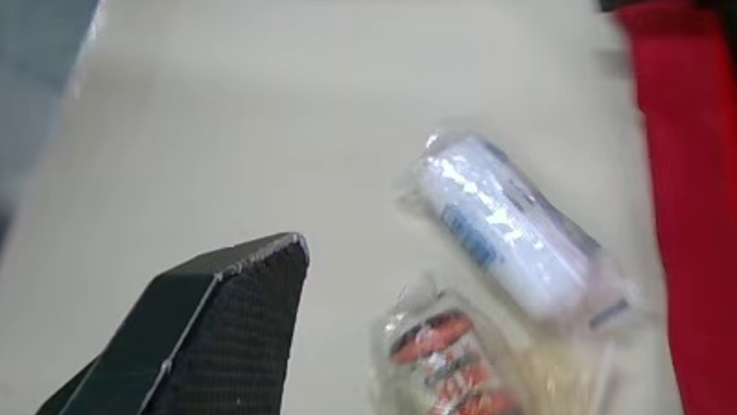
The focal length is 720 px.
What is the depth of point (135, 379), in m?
0.062
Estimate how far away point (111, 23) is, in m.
0.277
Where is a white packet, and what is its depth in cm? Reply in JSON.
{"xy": [557, 273], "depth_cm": 23.2}
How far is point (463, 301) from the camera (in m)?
0.238
